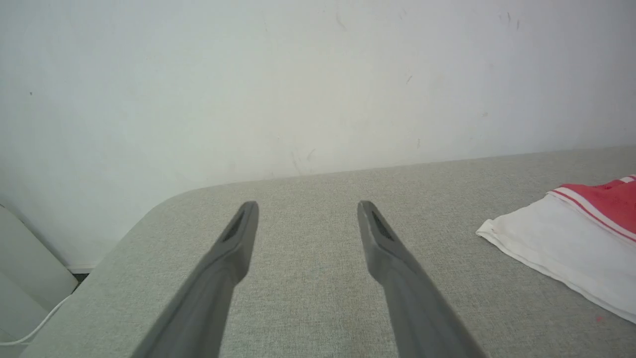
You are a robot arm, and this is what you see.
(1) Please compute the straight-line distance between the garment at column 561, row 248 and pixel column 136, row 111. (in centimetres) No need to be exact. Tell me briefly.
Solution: Roughly 68 cm in a straight line.
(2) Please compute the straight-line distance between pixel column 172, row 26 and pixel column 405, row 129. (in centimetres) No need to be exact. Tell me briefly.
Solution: Roughly 47 cm in a straight line.
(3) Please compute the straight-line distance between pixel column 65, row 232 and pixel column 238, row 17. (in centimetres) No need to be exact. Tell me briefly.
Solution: Roughly 80 cm in a straight line.
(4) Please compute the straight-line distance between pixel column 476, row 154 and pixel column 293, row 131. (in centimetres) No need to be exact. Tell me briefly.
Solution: Roughly 39 cm in a straight line.
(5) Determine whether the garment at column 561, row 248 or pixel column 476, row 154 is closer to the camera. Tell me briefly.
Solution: It's the garment at column 561, row 248.
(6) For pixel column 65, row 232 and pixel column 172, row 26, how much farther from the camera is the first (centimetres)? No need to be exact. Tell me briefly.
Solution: Roughly 28 cm farther from the camera.
